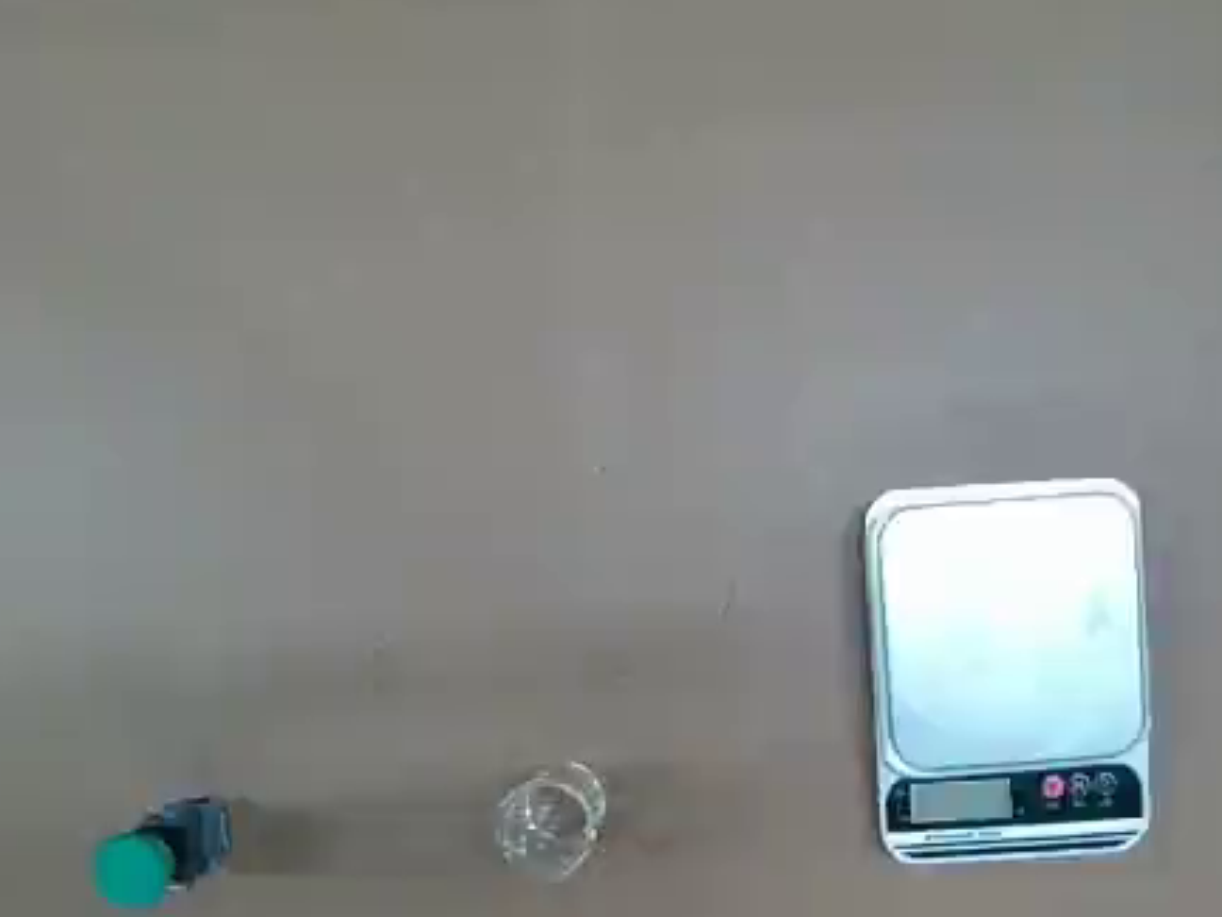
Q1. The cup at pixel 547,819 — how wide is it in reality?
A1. Around 5.8 centimeters.

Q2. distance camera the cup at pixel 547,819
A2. Around 61.2 centimeters.

